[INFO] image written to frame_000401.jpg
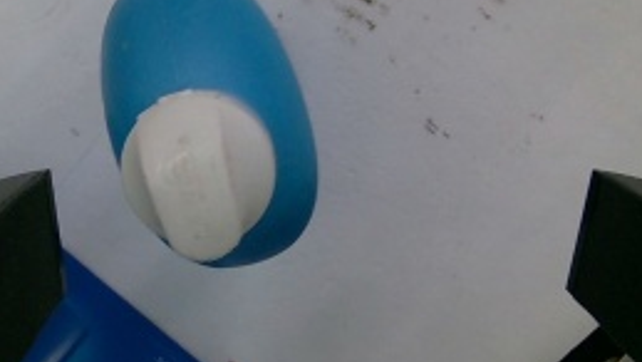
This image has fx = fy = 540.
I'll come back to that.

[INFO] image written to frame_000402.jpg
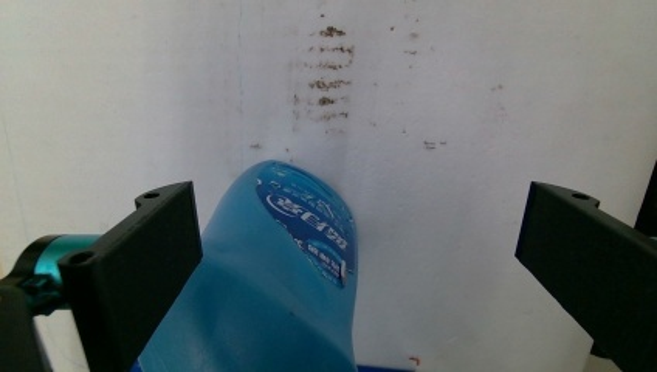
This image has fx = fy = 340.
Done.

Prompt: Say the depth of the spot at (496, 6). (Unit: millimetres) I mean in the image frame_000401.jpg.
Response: around 295mm

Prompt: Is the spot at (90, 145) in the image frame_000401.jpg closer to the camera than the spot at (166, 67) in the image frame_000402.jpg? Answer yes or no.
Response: no

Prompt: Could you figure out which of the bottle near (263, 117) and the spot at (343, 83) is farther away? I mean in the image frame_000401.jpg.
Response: the spot at (343, 83)

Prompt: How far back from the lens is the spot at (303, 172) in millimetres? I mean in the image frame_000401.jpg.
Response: around 141mm

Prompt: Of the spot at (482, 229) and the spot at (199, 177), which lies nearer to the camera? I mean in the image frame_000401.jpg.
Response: the spot at (199, 177)

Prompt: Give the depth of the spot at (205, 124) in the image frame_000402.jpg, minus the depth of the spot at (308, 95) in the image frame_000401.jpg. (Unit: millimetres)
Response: -53mm

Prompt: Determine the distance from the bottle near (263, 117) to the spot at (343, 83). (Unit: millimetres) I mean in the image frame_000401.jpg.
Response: around 178mm

